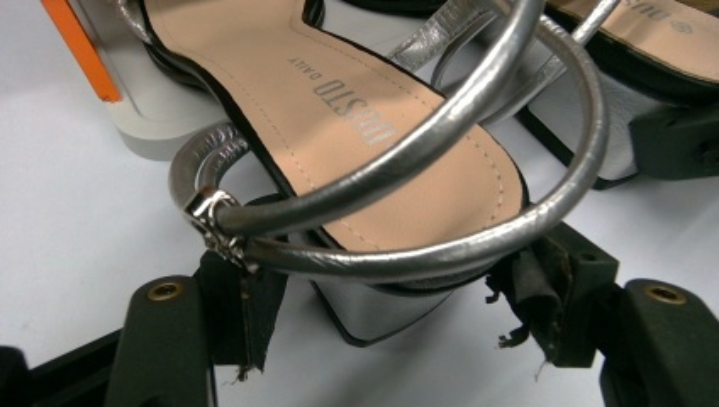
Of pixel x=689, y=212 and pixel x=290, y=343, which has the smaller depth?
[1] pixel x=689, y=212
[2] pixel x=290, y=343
2
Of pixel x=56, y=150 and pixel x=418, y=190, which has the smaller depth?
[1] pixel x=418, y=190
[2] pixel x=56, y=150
1
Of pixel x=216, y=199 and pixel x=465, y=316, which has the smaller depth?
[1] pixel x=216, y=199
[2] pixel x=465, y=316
1
